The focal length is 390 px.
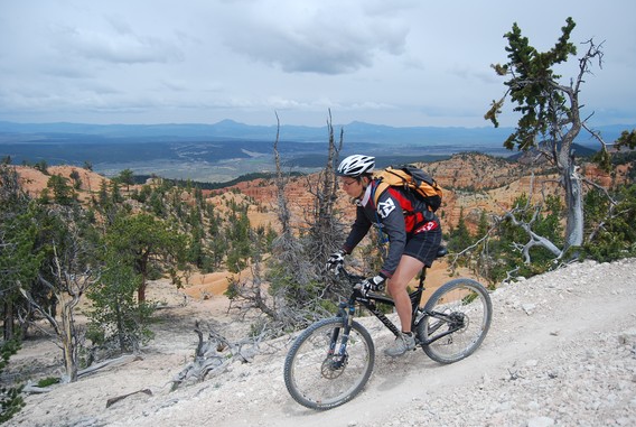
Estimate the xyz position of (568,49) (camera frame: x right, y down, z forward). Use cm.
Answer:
(699, -456, 1104)

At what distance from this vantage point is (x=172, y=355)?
17023 mm

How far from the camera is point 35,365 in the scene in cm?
1792

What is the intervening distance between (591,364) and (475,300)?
1788 millimetres

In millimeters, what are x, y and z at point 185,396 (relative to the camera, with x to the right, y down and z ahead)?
(-2003, 2758, 5923)

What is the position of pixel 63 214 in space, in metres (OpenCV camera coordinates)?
(-12.86, 0.06, 19.84)

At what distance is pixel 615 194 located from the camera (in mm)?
11865

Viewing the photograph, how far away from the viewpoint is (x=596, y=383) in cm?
363

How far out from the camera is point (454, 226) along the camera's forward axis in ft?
249

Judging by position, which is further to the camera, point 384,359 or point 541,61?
point 541,61

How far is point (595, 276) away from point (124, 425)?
8056mm

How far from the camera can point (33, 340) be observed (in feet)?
73.1

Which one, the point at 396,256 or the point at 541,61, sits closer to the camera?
the point at 396,256

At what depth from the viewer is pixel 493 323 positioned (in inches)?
235

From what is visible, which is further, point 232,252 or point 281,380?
point 232,252

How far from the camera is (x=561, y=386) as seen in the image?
3786 mm

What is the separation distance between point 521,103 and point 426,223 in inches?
387

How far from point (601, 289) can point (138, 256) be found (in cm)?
2408

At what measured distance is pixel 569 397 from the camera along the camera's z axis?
354 centimetres

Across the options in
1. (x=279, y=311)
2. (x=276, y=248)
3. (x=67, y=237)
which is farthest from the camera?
(x=67, y=237)

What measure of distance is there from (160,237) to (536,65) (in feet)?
69.0

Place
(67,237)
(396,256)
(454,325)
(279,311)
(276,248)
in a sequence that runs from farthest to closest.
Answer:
1. (67,237)
2. (276,248)
3. (279,311)
4. (454,325)
5. (396,256)

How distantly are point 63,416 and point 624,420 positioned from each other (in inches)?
485
